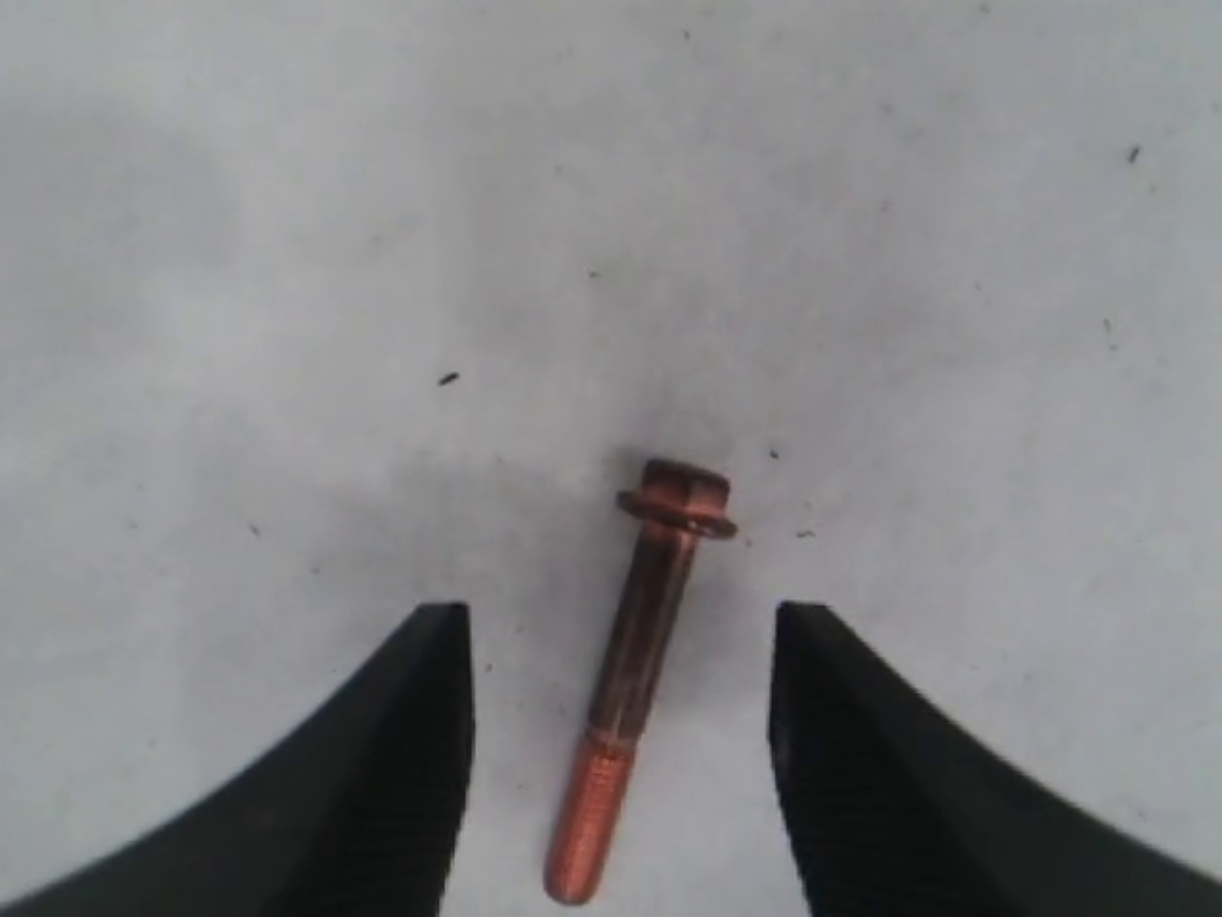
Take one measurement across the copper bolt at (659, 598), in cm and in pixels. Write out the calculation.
Real size ≈ 6.3 cm
Opposite edges: (610, 847), (686, 464)
Size in the image = √((686 - 610)² + (847 - 464)²) = 390 px
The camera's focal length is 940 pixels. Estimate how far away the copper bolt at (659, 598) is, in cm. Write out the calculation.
Distance from the camera = focal length × real size / size in the image = 940 × 6.3 / 390 = 15.2 cm
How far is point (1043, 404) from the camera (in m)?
0.16
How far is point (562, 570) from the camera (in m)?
0.15
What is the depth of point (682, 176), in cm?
15.7
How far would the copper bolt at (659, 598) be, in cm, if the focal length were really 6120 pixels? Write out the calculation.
Distance from the camera = focal length × real size / size in the image = 6120 × 6.3 / 390 = 98.9 cm
